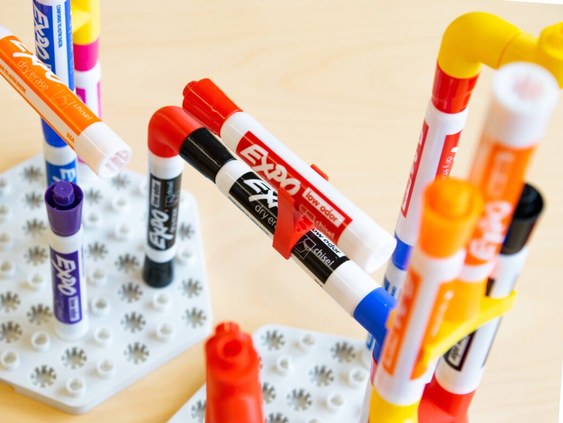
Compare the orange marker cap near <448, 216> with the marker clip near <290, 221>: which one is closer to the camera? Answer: The orange marker cap.
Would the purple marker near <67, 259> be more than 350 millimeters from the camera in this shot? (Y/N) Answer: Y.
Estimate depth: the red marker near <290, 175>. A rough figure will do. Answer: Approx. 649 millimeters.
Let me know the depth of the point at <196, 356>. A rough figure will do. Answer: Approx. 802 millimeters.
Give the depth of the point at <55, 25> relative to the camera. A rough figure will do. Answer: Approx. 737 millimeters.
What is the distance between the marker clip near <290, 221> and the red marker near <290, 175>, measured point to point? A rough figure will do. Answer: Approx. 25 millimeters.
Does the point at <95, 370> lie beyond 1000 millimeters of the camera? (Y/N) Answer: N.
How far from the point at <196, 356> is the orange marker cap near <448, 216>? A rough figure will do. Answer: Approx. 321 millimeters.
